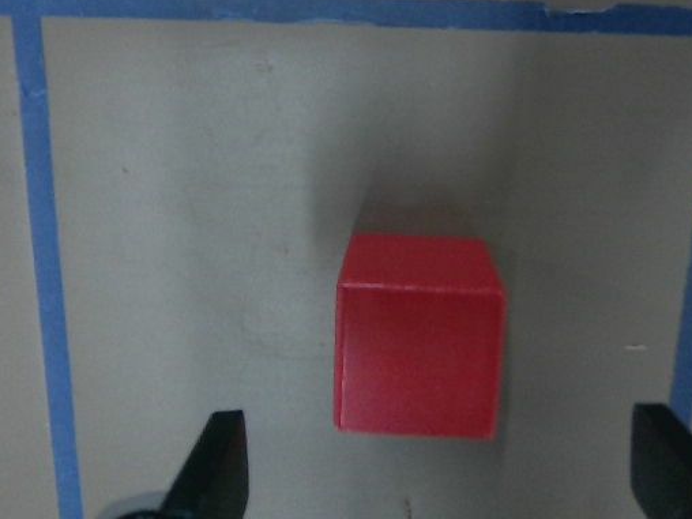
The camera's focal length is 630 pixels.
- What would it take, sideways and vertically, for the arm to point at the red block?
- left 3 millimetres, up 26 millimetres
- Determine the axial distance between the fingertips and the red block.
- 22 millimetres
